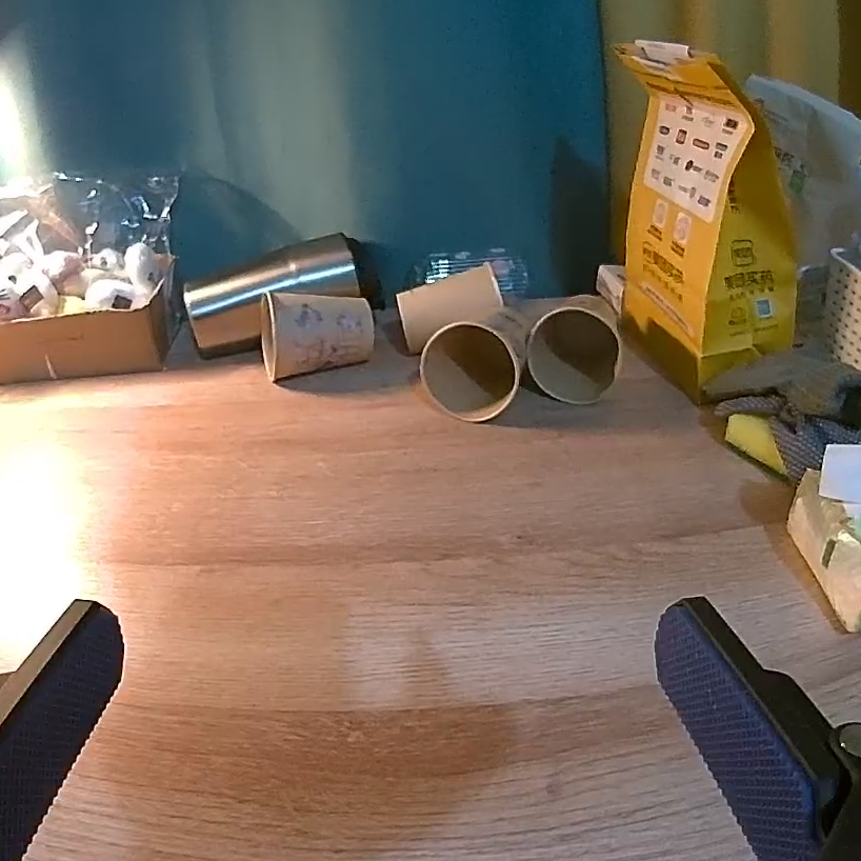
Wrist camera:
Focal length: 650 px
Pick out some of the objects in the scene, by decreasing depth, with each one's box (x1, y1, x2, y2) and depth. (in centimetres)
stainless steel tumbler: [184, 234, 362, 357], 54.4 cm
paper cup: [396, 263, 503, 355], 51.8 cm
paper cup: [260, 292, 375, 382], 50.1 cm
paper cup: [420, 308, 527, 422], 49.4 cm
paper cup: [526, 296, 622, 405], 48.5 cm
cardboard box: [616, 42, 797, 398], 41.0 cm
yellow sponge: [725, 413, 785, 476], 38.6 cm

